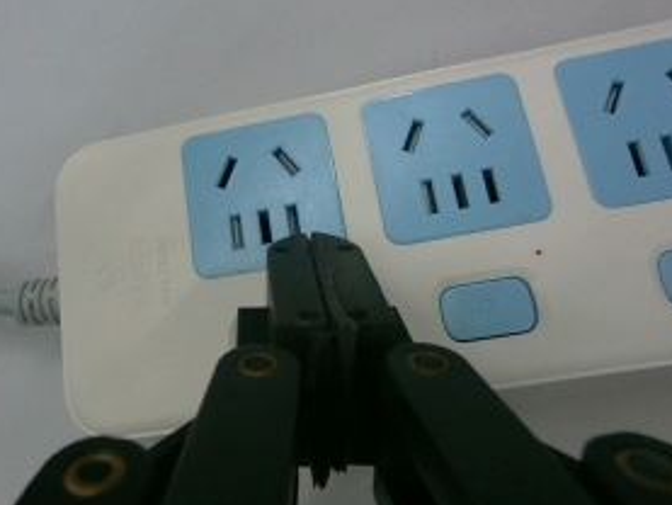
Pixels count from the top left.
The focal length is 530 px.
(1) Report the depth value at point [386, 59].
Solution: Estimated at 15.8 cm.
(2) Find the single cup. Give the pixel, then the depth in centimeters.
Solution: This photo doesn't show any single cup.
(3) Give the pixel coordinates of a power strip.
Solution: [457, 195]
